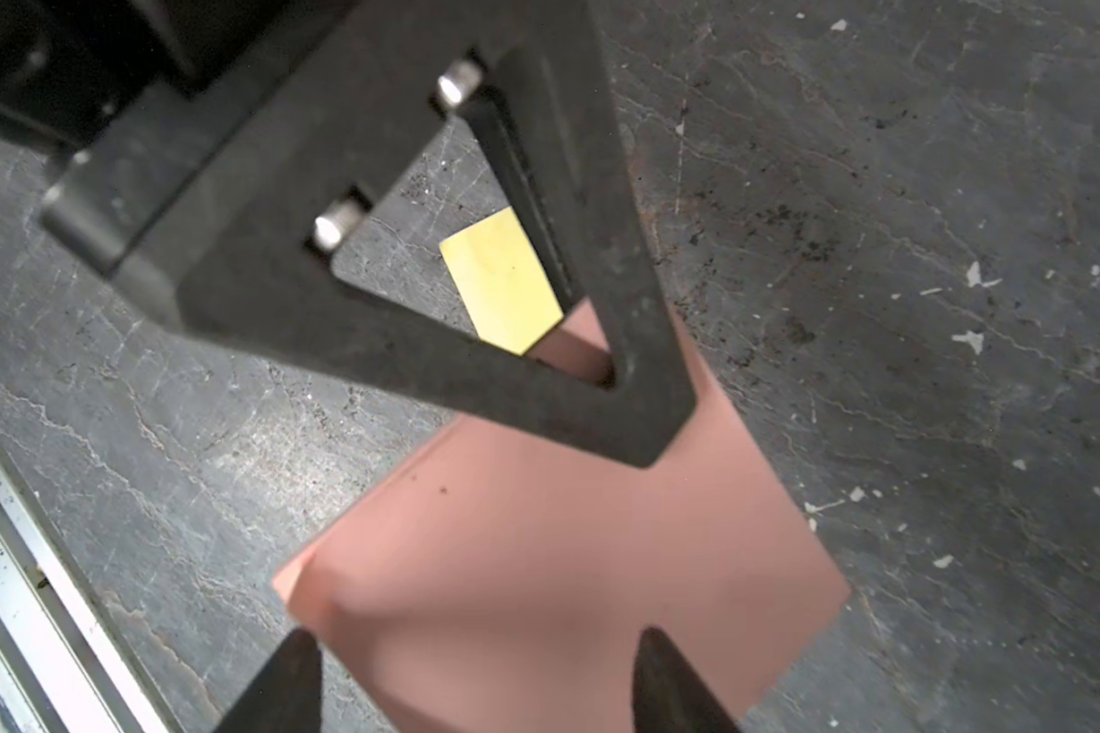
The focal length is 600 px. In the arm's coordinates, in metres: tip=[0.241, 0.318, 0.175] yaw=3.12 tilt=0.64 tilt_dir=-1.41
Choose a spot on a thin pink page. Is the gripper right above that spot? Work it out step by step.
Thin pink page: at (484, 587)
Spot straight below the gripper: (491, 650)
Offset right in the picture ≈ -0.001 m
Offset up in the picture ≈ 0.010 m
Picture right, in the arm's axes = (cos(yaw), sin(yaw)) = (cos(3.12), sin(3.12)) = (-1.000, 0.022)
Picture up, in the arm's axes = (-sin(yaw), cos(yaw)) = (-0.022, -1.000)
Move = offset right * picture right + offset up * picture up = -0.001 * (-1.000, 0.022) + 0.010 * (-0.022, -1.000) = (0.001, -0.010) m
Goal = tip + move = (0.241, 0.318) + (0.001, -0.010) = (0.242, 0.308) m
Length of the move = sqrt(0.001^2 + (-0.010)^2) = 0.010 m
Lined up (within 0.02 m)? 0.010 < 0.02, so yes
